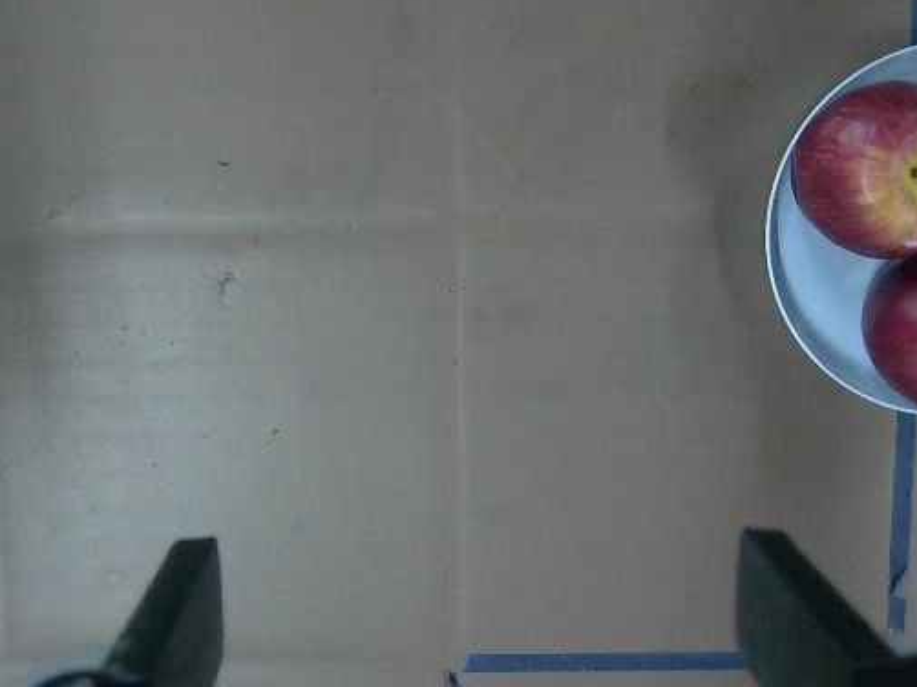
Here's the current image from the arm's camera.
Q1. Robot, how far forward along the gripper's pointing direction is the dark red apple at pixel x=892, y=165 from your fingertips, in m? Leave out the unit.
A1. 0.209

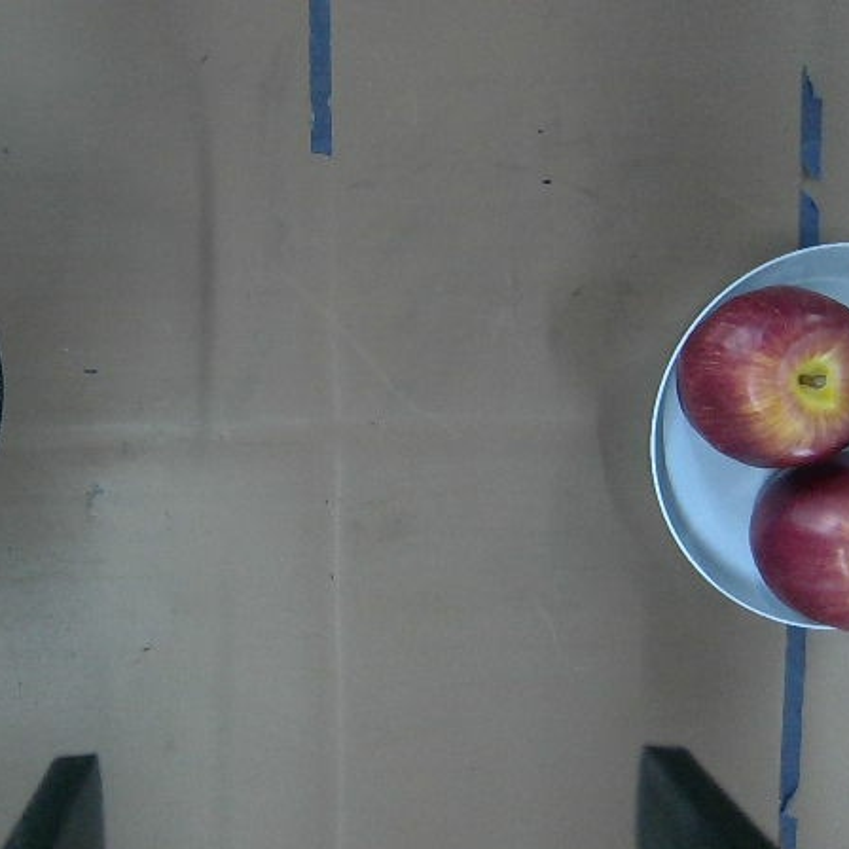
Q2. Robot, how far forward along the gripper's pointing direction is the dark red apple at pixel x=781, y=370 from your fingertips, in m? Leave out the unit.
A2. 0.211

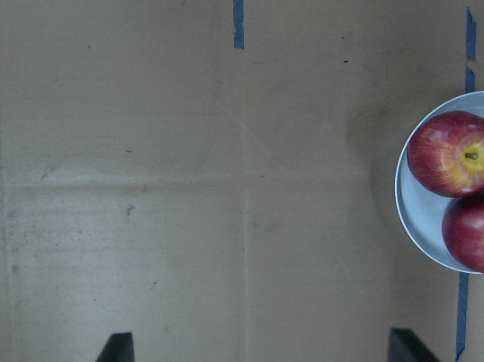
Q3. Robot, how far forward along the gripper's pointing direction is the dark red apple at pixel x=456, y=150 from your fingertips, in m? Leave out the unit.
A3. 0.212

